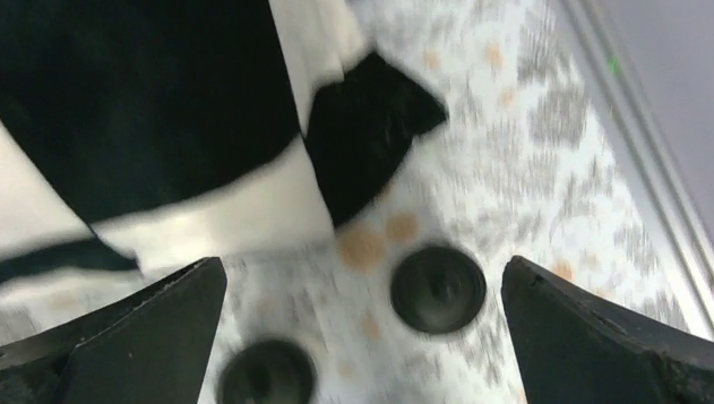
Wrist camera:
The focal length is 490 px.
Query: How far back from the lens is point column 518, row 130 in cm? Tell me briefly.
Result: 44.1 centimeters from the camera.
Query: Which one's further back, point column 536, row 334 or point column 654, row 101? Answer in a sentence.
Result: It's point column 654, row 101.
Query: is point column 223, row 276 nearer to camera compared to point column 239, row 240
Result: yes
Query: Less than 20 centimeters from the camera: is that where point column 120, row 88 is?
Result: no
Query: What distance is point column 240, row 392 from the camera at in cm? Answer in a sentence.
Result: I'd estimate 30.0 centimeters.
